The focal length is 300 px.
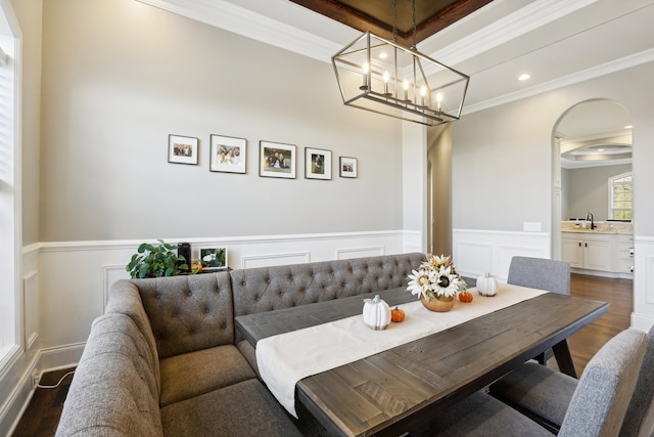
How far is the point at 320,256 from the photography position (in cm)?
365

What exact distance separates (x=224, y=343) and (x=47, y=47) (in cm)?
268

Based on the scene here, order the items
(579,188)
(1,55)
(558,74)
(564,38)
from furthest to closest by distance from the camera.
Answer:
(579,188) > (558,74) > (564,38) > (1,55)

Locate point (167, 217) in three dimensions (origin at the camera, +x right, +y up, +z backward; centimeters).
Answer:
(-148, 1, -277)

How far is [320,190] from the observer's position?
12.0 ft

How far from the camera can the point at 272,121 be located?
3318mm

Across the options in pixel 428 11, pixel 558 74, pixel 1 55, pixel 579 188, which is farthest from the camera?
pixel 579 188

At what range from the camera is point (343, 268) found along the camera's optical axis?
2611 mm

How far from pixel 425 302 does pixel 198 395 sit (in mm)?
1264

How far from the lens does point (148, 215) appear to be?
106 inches

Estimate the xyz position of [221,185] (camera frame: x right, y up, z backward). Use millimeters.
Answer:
(-1067, 330, -3029)

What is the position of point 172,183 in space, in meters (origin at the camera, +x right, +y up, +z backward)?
(-1.44, 0.32, -2.79)

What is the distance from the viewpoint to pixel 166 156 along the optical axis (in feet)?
9.05

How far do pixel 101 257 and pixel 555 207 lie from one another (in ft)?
17.9

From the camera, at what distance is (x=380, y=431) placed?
808mm

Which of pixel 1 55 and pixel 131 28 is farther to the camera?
pixel 131 28

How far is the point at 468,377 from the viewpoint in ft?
3.41

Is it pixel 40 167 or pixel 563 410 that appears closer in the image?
pixel 563 410

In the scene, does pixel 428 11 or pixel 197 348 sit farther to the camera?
pixel 428 11

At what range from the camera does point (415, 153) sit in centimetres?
429

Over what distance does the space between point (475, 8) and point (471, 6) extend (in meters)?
0.04

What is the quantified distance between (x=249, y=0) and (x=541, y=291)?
3511 millimetres

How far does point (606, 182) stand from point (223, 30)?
1054 cm
